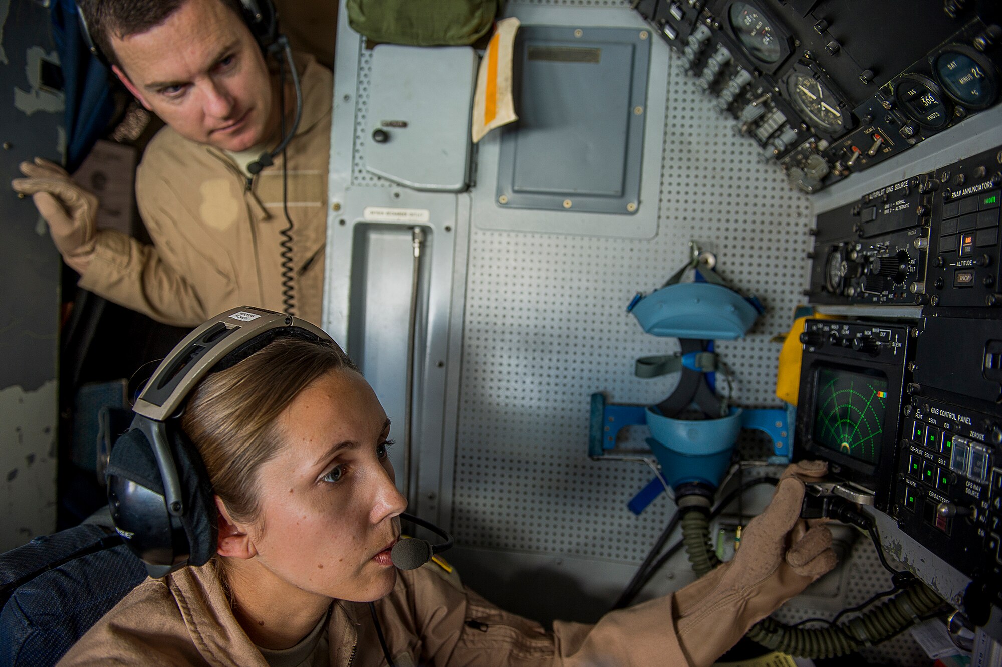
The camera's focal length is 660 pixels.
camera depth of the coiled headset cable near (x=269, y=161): 82.7 cm
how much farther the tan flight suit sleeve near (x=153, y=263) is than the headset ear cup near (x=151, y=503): 43.7 cm
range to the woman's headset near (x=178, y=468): 47.5 cm
